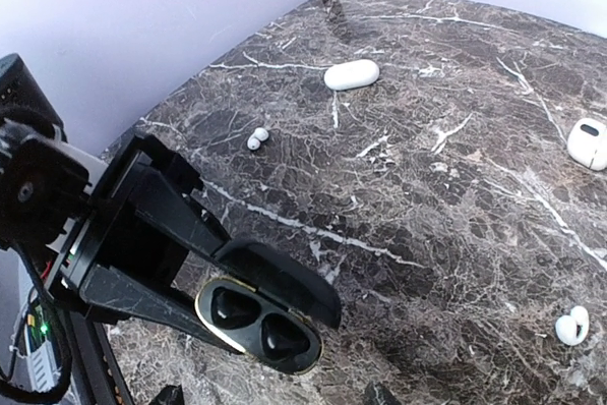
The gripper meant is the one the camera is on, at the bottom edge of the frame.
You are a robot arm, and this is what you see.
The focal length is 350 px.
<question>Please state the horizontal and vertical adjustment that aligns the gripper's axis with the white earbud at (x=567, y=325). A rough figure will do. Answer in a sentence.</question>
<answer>The in-plane displacement from the gripper axis to the white earbud at (x=567, y=325) amounts to 18cm to the right and 4cm down.</answer>
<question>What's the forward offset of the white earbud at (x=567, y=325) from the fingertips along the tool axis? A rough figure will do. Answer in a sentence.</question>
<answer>Along where the gripper points, the separation between its tips and the white earbud at (x=567, y=325) is 5cm.</answer>
